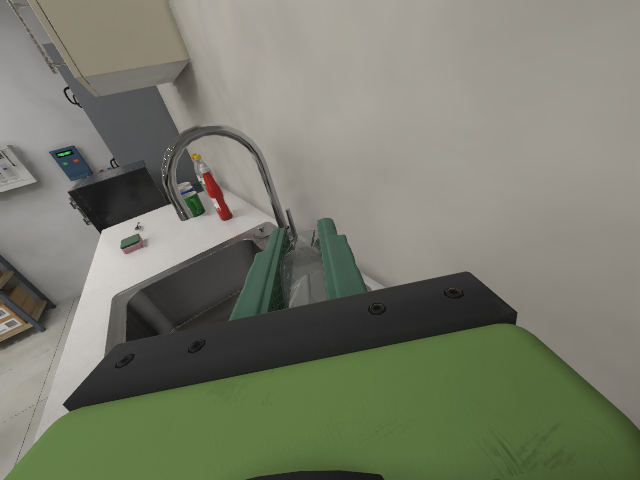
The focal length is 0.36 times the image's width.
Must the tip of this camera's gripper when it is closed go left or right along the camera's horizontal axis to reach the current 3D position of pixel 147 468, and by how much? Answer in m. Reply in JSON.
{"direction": "left", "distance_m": 0.018}

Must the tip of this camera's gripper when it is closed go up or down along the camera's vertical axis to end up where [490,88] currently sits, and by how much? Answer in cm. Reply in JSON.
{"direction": "up", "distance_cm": 13.2}

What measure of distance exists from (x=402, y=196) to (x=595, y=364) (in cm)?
27.1

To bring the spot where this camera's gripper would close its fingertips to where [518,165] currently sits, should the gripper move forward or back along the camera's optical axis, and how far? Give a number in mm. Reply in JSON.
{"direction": "forward", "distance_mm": 45}

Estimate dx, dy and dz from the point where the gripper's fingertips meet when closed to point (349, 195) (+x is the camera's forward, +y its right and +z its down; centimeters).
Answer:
(28.3, 6.6, -8.2)

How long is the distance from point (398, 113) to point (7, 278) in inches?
132.83

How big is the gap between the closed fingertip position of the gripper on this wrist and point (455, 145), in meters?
0.202

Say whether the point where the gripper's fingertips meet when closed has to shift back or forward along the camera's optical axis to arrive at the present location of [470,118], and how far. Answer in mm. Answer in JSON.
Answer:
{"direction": "forward", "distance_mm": 59}

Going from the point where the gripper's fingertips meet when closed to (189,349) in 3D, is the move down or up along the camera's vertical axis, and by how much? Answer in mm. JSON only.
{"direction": "down", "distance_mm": 31}

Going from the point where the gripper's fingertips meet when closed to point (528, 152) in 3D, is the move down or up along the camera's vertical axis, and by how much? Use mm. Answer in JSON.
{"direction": "up", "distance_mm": 75}

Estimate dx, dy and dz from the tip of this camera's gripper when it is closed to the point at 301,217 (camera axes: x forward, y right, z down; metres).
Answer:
(0.520, -0.041, -0.062)

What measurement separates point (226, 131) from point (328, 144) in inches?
8.21

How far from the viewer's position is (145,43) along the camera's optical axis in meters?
0.775

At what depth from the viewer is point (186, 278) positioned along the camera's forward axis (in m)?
0.779

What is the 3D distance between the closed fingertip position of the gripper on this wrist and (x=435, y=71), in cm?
21.9

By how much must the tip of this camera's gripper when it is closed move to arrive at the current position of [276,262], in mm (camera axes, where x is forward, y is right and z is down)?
(-54, -12, 13)

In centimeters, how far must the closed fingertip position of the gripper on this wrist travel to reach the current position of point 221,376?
13.1

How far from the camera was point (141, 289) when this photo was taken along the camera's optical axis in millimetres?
718

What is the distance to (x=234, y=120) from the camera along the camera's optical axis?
0.782 m

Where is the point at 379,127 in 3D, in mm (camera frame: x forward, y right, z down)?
(339, 80, -152)
